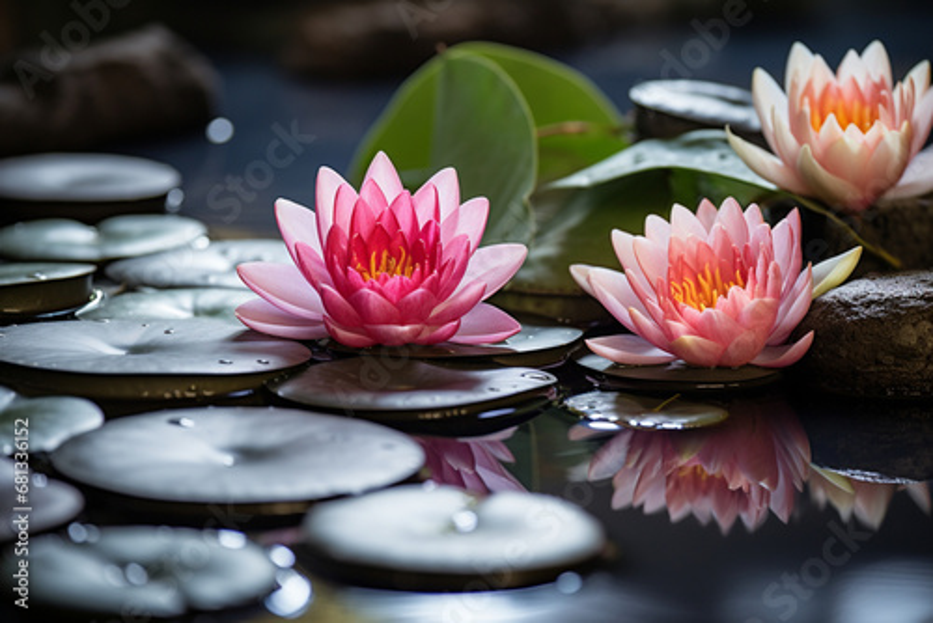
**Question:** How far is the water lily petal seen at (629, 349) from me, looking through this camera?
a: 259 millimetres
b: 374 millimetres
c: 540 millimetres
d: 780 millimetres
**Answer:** d

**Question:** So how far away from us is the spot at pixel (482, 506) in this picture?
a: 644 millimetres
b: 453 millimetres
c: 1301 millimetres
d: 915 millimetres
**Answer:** a

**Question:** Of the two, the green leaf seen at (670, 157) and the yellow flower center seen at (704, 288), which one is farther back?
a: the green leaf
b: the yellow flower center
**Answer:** a

